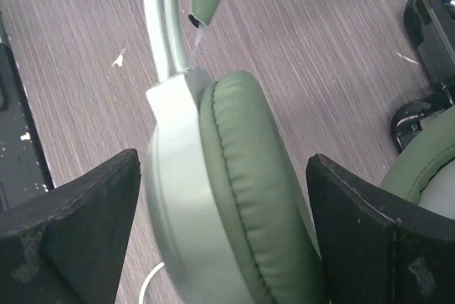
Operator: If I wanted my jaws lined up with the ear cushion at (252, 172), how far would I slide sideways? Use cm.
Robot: 1 centimetre to the right
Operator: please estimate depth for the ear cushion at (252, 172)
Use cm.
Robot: 11 centimetres
